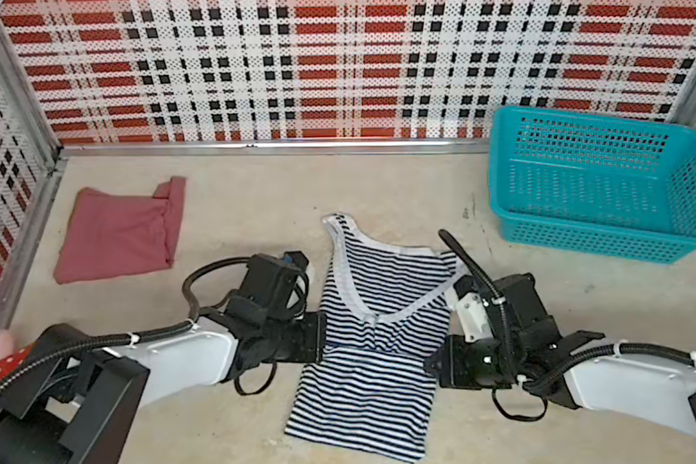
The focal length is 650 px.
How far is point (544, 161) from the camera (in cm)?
120.7
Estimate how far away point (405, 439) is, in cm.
86.1
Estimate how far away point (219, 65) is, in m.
1.16
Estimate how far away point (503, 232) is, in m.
1.08
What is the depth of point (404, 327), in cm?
98.6
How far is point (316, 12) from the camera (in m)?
1.07
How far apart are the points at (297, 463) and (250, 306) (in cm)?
25.2
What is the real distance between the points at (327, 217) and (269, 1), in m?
0.37
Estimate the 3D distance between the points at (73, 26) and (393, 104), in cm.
57.3
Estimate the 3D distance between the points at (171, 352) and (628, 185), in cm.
90.6
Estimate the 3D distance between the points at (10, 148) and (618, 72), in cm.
109.0
